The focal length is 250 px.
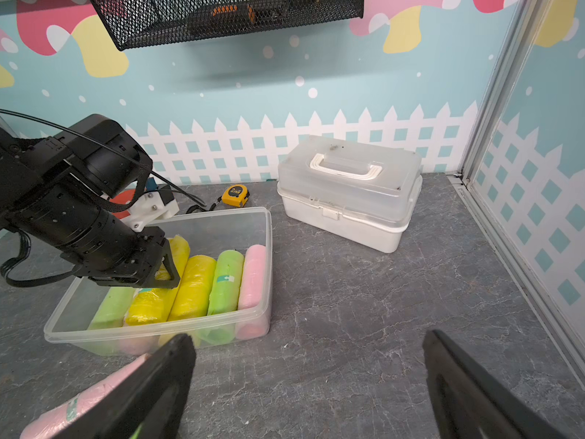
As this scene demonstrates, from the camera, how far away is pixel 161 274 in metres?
0.386

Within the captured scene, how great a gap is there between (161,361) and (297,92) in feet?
1.924

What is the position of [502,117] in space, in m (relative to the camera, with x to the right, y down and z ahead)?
(0.469, -0.211, 0.514)

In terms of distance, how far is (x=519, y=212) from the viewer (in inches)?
18.79

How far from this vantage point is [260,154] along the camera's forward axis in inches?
26.77

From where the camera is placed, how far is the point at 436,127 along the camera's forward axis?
1.935 feet

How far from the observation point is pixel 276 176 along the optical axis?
2.366 ft

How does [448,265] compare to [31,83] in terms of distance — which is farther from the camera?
[31,83]

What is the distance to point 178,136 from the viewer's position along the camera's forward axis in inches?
26.17

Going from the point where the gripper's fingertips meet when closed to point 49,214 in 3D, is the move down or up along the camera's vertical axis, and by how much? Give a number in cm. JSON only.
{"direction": "up", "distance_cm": 5.3}

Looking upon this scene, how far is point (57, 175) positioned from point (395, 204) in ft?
1.395

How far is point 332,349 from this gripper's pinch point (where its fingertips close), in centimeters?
30.5

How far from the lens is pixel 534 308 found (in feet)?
1.231

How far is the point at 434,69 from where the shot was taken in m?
0.514

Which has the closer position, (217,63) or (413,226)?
(413,226)

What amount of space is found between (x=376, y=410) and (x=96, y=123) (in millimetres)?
455

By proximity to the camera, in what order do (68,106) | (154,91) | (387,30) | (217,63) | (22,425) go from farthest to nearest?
(68,106)
(154,91)
(217,63)
(387,30)
(22,425)

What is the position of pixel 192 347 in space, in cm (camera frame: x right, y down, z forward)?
(-4.0, 4.7, 10.2)

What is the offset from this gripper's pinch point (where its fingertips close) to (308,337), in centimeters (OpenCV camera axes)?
(2.0, 12.1, 28.7)

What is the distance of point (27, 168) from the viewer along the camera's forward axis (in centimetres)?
23.5

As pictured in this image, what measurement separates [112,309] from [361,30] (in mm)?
654

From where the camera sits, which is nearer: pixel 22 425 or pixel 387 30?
pixel 22 425

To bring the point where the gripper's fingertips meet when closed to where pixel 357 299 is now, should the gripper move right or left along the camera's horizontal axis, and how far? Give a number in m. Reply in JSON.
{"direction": "right", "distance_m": 0.106}

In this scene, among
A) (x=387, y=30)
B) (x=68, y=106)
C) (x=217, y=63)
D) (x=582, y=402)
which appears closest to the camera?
(x=582, y=402)

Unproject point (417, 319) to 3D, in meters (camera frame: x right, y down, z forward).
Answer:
(0.197, 0.146, 0.378)

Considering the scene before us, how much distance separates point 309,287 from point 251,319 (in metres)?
0.141

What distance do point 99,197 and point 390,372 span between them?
0.421 meters
